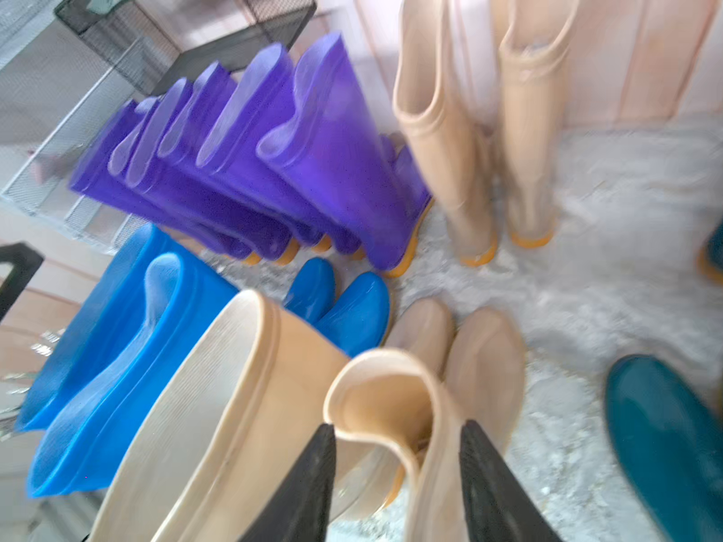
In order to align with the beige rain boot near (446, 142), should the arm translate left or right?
For the beige rain boot near (446, 142), it's right.
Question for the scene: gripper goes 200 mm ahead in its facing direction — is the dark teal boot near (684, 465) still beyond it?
No.
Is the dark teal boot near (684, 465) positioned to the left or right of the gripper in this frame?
For the dark teal boot near (684, 465), it's right.
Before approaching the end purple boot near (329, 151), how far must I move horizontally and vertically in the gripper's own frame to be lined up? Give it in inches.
The sideways and vertical offset from the gripper's axis to the end purple boot near (329, 151) is 2.7 in left and 2.0 in up.
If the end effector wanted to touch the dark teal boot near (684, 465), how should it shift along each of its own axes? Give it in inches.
The hand-frame displacement from the fingertips to the dark teal boot near (684, 465) is 8.7 in right, 5.8 in down and 3.4 in forward.
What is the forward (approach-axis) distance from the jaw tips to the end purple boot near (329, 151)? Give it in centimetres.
The end purple boot near (329, 151): 23.6 cm.
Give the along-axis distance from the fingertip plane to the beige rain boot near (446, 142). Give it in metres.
0.186 m or so.
